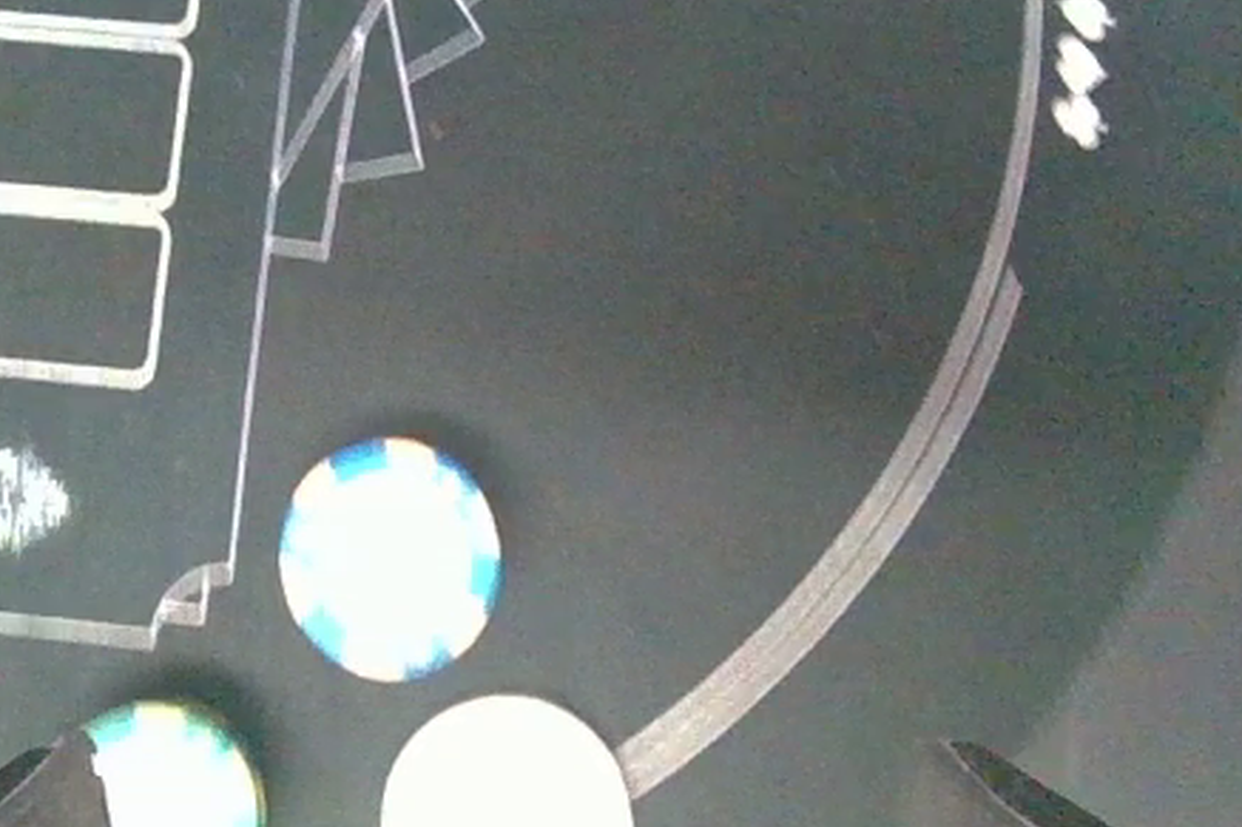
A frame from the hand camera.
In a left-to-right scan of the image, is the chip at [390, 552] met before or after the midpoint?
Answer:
before
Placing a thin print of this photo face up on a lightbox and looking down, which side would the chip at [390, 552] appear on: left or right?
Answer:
left
